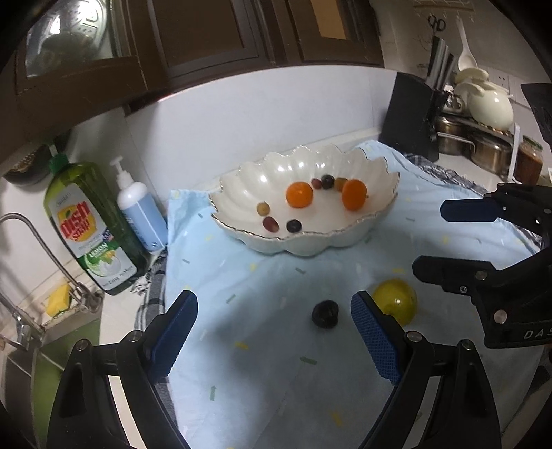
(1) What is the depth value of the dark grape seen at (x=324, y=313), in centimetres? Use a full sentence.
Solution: The distance between the lens and the dark grape seen at (x=324, y=313) is 18.3 cm.
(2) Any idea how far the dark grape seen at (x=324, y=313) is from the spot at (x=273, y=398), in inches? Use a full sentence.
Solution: The real-world distance between the dark grape seen at (x=324, y=313) and the spot at (x=273, y=398) is approximately 3.6 in.
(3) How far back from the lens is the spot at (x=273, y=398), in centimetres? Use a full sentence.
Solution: The spot at (x=273, y=398) appears at a camera distance of 14.2 cm.
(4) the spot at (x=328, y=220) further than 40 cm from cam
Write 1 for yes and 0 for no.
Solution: 0
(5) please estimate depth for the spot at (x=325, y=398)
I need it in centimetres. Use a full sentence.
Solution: In this image, the depth of the spot at (x=325, y=398) is roughly 13.4 cm.
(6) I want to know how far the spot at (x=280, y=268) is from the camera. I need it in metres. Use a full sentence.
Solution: From where the picture was taken, the spot at (x=280, y=268) is about 0.258 m away.
